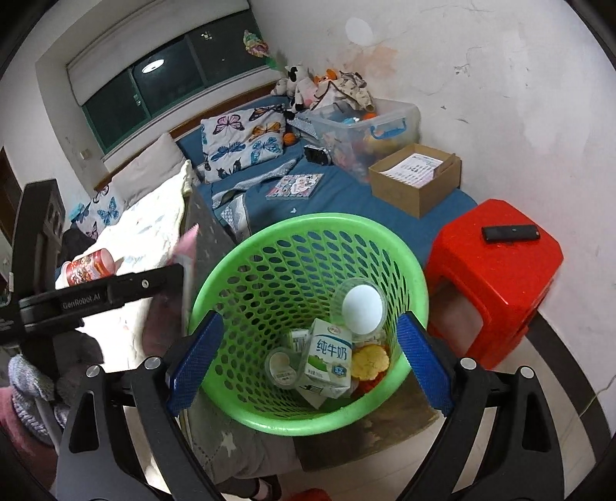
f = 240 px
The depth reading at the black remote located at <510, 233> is 0.380 m.
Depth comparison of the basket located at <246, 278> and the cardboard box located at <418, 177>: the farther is the cardboard box.
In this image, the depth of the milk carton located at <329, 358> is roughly 0.290 m.
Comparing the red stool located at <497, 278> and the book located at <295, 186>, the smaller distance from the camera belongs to the red stool.
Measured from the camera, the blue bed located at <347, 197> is 0.818 m away.
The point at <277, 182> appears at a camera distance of 1.057 m.
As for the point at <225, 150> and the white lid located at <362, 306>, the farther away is the point at <225, 150>.
